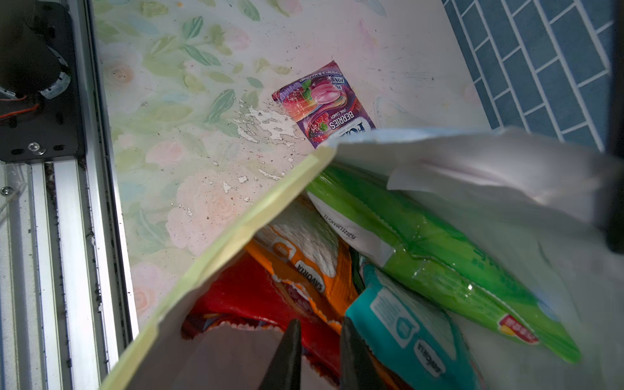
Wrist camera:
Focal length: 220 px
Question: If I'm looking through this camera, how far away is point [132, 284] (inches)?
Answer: 10.3in

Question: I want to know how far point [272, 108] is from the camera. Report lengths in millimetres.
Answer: 359mm

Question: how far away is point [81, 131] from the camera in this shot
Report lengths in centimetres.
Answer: 27.1cm

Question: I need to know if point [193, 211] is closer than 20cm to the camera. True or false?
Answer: false

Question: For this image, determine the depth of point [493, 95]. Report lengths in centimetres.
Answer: 53.4cm

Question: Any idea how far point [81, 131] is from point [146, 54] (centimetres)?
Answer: 13.6cm

